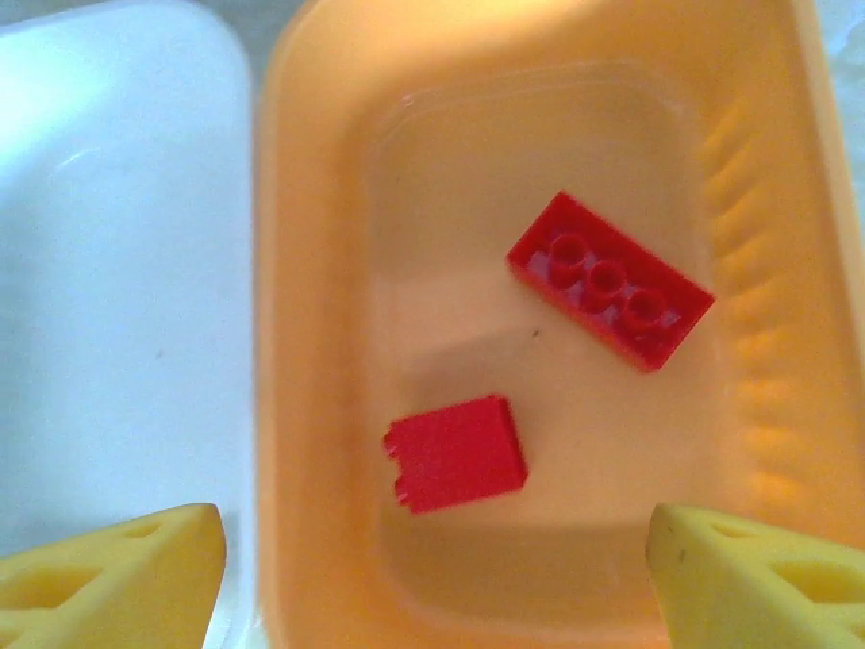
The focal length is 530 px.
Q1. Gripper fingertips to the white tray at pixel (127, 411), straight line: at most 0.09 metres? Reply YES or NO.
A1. NO

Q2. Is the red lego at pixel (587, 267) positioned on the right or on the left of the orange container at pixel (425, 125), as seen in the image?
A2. right

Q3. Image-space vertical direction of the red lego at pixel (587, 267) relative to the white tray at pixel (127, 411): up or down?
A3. up

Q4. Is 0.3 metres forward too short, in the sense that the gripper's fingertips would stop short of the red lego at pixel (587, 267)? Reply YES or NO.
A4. NO

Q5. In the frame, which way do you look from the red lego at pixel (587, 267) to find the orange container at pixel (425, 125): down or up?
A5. up

